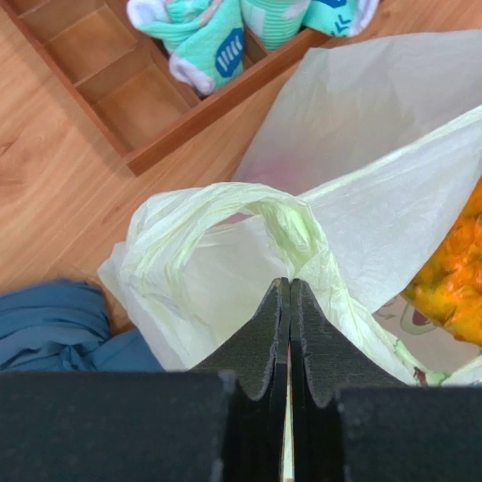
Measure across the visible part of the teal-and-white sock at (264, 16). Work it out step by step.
Real size ~ 5.8 cm
Endpoints: (242, 16), (304, 16)
Size in the image = 304 - 242 = 62 px
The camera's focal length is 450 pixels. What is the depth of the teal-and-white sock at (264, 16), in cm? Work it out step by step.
Distance from the camera = focal length * real size / size in the image = 450 * 5.8 / 62 = 42.1 cm
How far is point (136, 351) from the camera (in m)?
0.397
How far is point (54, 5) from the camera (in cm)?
43.0
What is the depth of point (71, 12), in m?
0.449
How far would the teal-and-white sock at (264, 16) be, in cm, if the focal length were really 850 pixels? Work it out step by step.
Distance from the camera = focal length * real size / size in the image = 850 * 5.8 / 62 = 79.5 cm
